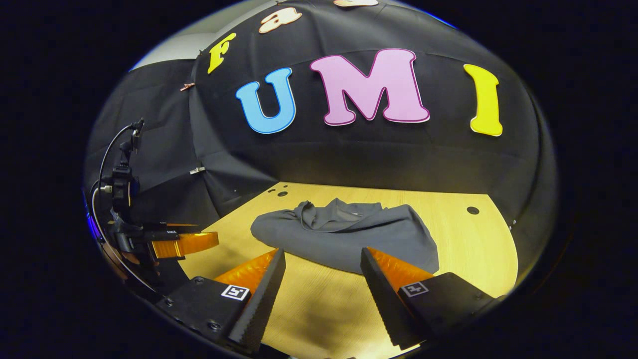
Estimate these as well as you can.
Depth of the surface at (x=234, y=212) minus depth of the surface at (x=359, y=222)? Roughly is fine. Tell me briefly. About 20 cm.
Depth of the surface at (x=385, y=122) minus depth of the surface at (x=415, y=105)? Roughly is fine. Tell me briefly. About 9 cm.
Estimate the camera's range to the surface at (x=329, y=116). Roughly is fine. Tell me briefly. 53 cm or so.
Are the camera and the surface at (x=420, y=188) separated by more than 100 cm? No
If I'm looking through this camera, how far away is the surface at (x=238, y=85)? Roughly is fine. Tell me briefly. Maybe 54 cm.
